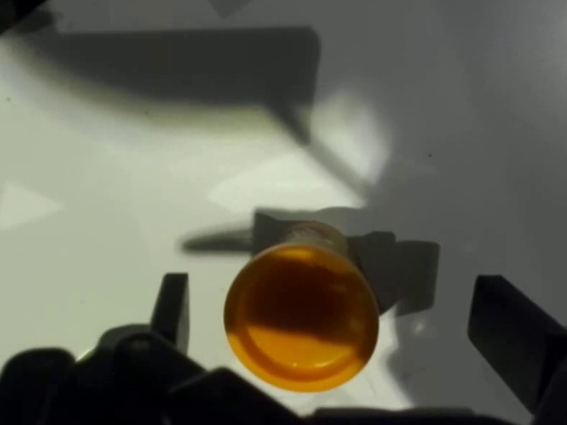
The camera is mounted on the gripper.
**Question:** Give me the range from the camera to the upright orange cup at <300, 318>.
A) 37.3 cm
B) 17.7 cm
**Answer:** B)

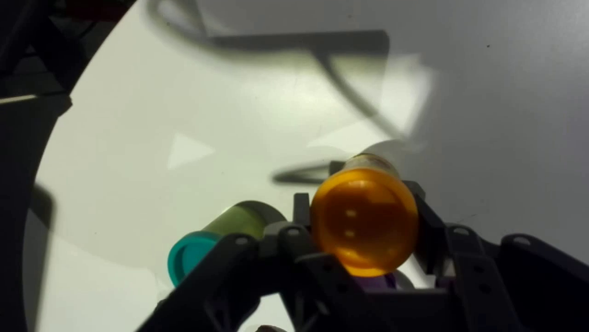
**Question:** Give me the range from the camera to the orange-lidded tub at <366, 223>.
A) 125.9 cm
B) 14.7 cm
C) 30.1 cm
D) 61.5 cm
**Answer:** B)

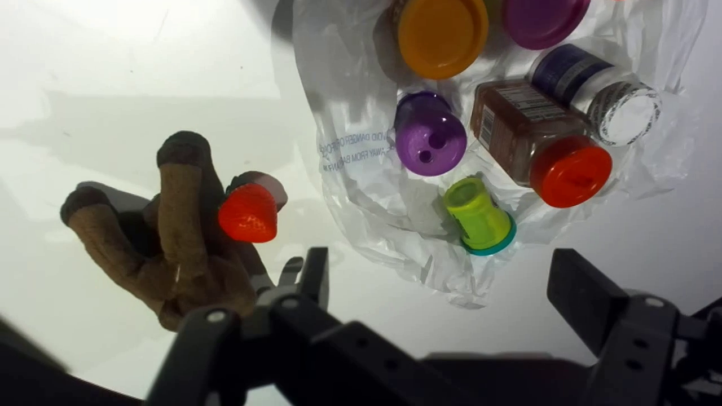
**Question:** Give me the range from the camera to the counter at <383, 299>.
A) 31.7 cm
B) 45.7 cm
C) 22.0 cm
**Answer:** B)

